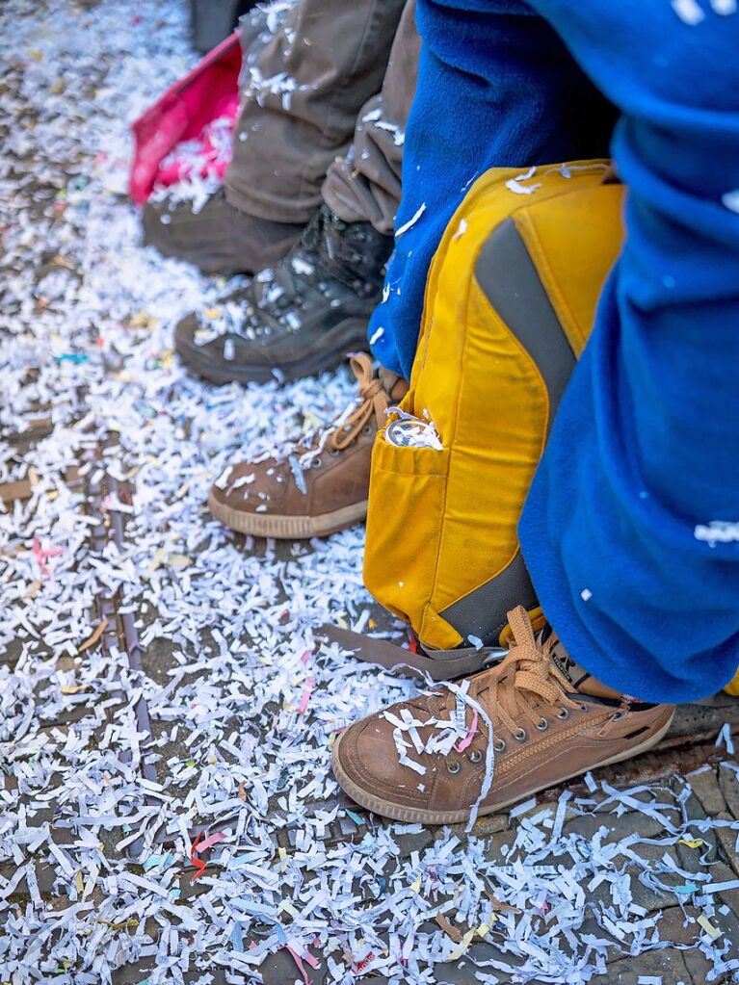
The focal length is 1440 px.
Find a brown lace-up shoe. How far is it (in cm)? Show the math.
Location: (492, 737)
Edges: (336, 778), (673, 708)
Apparent size = √((673 - 336)² + (778 - 708)²) = 344 px
Physical size ≈ 29.0 cm
Distance = focal length × physical size / apparent size = 1440 × 29.0 / 344 = 121.4 cm
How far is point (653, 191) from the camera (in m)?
0.932
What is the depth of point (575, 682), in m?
1.215
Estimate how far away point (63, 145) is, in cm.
200.1
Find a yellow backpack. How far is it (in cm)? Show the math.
Location: (487, 404)
Edges: (416, 665), (550, 168)
Apparent size = √((550 - 416)² + (665 - 168)²) = 515 px
Physical size ≈ 40.1 cm
Distance = focal length × physical size / apparent size = 1440 × 40.1 / 515 = 112.1 cm
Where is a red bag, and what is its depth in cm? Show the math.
Location: (185, 119)
Edges: (130, 194), (238, 35)
Apparent size = √((238 - 130)² + (194 - 35)²) = 192 px
Physical size ≈ 24.5 cm
Distance = focal length × physical size / apparent size = 1440 × 24.5 / 192 = 183.8 cm
